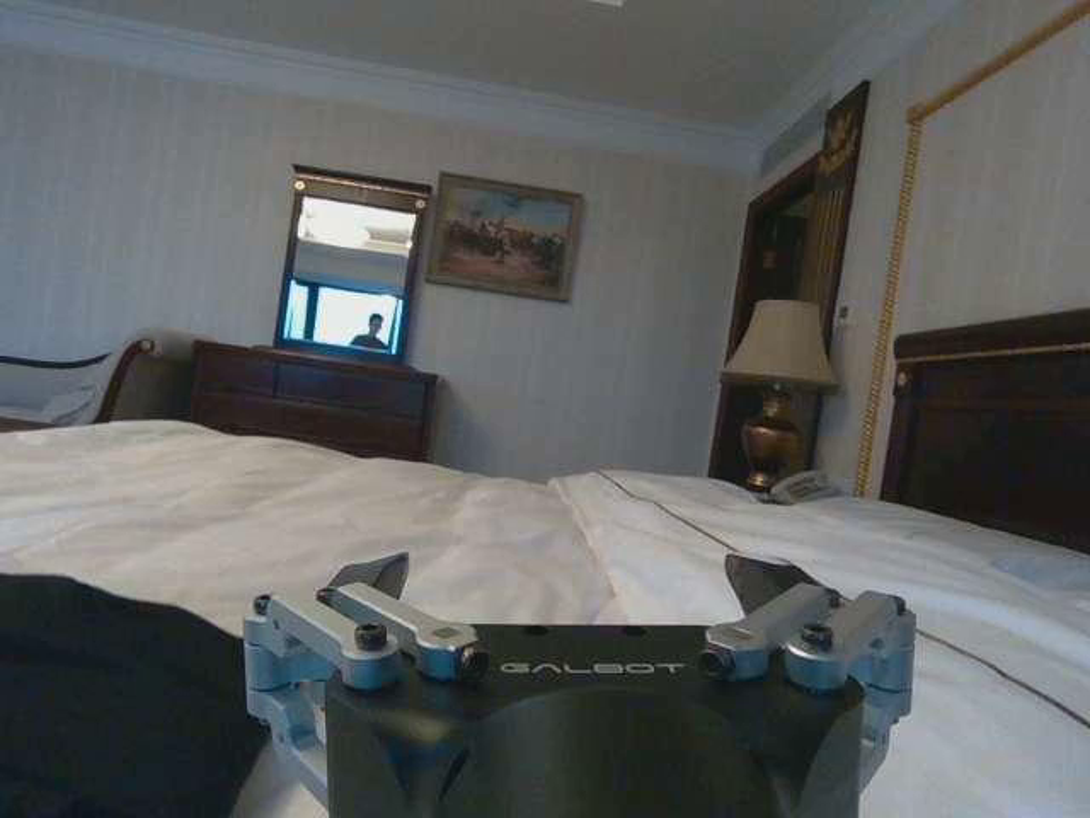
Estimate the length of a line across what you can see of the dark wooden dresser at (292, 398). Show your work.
Actual size: about 111.5 cm
Endpoints: (194, 385), (431, 418)
Size in the image = sqrt((431 - 194)^2 + (418 - 385)^2) = 239 px
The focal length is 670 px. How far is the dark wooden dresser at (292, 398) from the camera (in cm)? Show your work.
Distance = focal length * actual size / size in the image = 670 * 111.5 / 239 = 312.6 cm
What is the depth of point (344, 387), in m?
3.178
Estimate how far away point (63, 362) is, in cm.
353.4
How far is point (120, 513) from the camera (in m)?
0.774
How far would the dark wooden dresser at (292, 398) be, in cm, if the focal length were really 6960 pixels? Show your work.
Distance = focal length * actual size / size in the image = 6960 * 111.5 / 239 = 3247.0 cm
